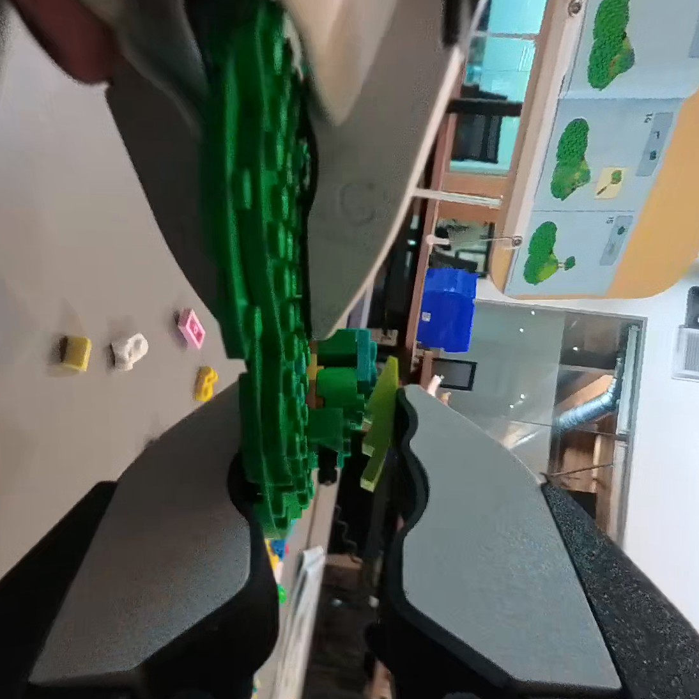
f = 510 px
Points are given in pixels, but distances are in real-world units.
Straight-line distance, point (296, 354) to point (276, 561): 29 centimetres.
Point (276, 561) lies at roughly 34 centimetres from the camera.
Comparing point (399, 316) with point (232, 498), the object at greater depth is point (399, 316).
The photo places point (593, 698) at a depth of 6 centimetres.
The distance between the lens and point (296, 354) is 9 centimetres.
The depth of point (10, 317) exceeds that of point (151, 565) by 4 centimetres.
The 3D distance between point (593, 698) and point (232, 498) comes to 6 centimetres.
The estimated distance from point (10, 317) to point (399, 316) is 189 centimetres.
